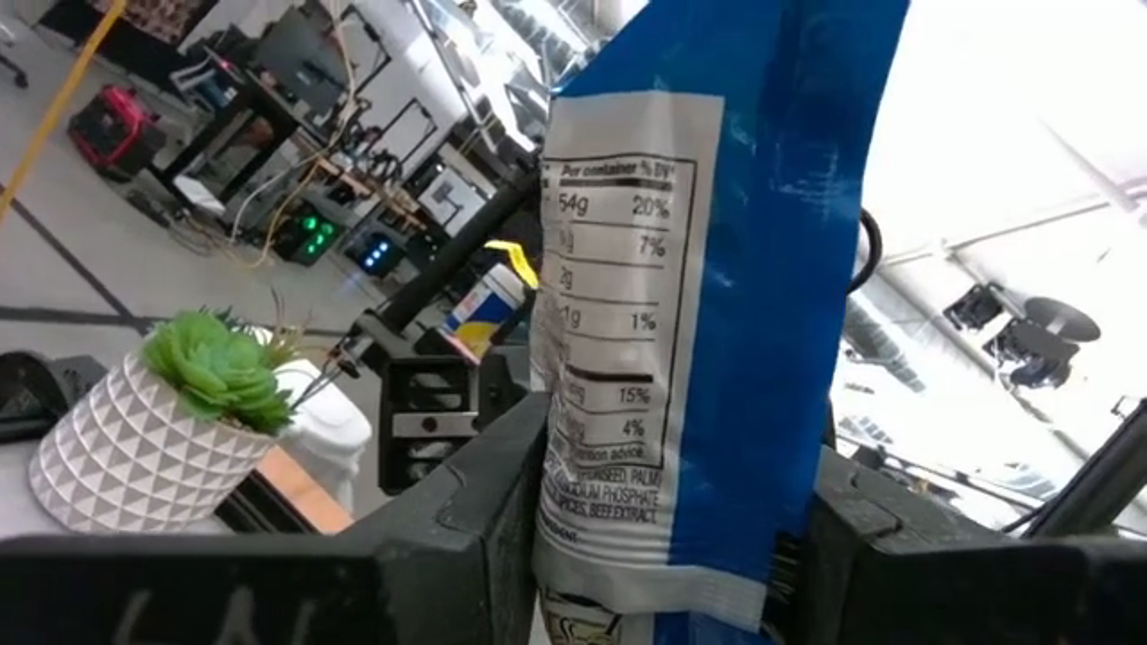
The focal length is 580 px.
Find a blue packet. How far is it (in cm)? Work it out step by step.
Position in the image: (714, 115)
Edge pixels: (541, 285), (838, 343)
Span in pixels = √((838 - 541)² + (343 - 285)²) = 303 px
Actual span ≈ 3.6 cm
Depth = focal length · actual span / span in pixels = 580 · 3.6 / 303 = 6.9 cm
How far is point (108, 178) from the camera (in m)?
3.26
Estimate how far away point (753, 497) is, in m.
0.07
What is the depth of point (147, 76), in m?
4.20
